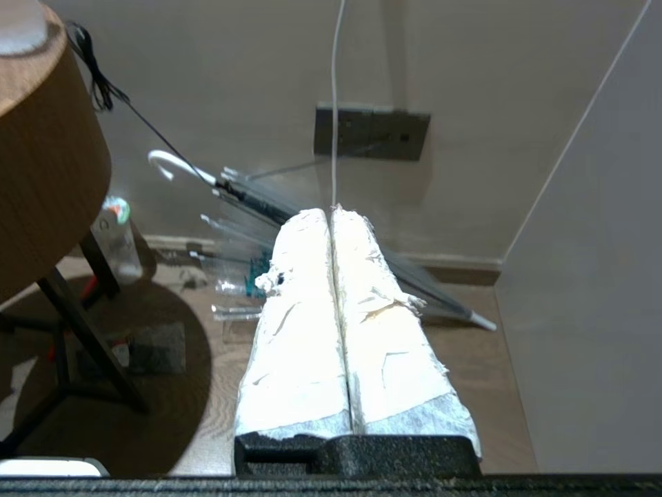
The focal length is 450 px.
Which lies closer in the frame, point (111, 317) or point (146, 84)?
point (146, 84)

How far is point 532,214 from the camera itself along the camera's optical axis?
0.85 metres

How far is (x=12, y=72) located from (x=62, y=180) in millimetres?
104

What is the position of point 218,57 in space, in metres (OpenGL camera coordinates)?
(-0.164, 0.279, -0.637)

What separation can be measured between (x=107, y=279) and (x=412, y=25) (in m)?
0.72

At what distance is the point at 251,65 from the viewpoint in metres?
0.65

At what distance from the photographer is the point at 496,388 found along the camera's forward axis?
2.845 feet

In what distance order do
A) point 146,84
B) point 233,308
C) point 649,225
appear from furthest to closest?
1. point 233,308
2. point 146,84
3. point 649,225

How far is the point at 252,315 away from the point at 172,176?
298 mm

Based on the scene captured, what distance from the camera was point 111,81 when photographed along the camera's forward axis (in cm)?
66.2

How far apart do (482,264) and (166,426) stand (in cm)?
70.7

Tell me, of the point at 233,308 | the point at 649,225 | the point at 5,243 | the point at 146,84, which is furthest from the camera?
the point at 233,308

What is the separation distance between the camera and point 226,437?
75.3 cm

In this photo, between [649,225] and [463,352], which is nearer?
[649,225]

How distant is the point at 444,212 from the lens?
87.5 cm

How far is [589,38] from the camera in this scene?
0.62 metres

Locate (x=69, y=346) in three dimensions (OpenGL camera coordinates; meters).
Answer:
(-0.508, -0.190, -0.818)

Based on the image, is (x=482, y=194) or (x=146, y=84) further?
(x=482, y=194)

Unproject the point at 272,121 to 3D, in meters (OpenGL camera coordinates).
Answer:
(-0.097, 0.206, -0.720)

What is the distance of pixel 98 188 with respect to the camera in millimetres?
476

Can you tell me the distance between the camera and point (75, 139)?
0.42 m

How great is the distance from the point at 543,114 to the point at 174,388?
770 millimetres

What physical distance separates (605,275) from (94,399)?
0.84 meters
